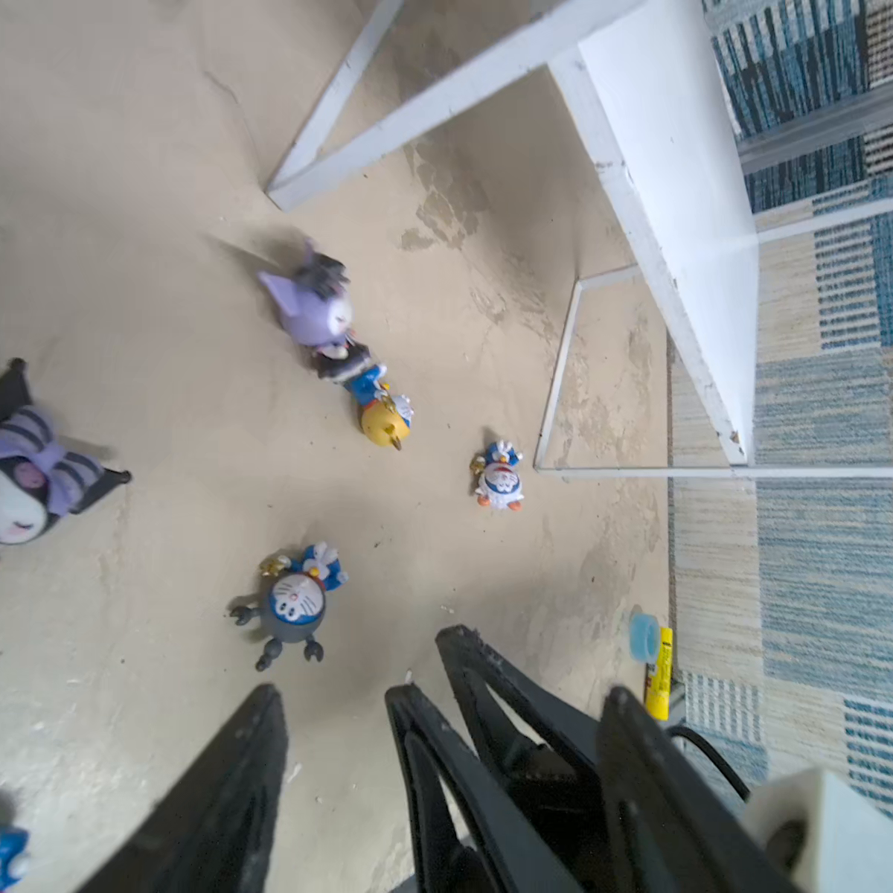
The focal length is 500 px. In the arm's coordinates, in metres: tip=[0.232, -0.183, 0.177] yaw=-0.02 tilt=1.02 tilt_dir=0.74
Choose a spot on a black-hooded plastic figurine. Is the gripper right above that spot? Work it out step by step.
Black-hooded plastic figurine: pixel (13, 481)
Going straight down, the gripper lands at: (132, 617)
Gap right in the image: about -0.046 m
Gap up in the image: about 0.046 m
Image right, in the arm's axes = (cos(yaw), sin(yaw)) = (cos(-0.02), sin(-0.02)) = (1.000, -0.020)
Image up, in the arm's axes = (-sin(yaw), cos(yaw)) = (0.020, 1.000)
Move = gap right * image right + gap up * image up = -0.046 * (1.000, -0.020) + 0.046 * (0.020, 1.000) = (-0.045, 0.047) m
Goal = tip + move = (0.232, -0.183) + (-0.045, 0.047) = (0.187, -0.136) m
Distance to move = sqrt((-0.045)^2 + 0.047^2) = 0.065 m
Lined up (within 0.02 m)? 0.065 >= 0.02, so no
